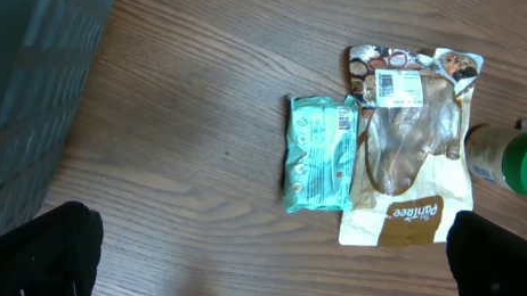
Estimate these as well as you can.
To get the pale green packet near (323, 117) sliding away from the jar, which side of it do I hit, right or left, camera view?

Right.

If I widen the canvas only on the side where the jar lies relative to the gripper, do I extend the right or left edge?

Right.

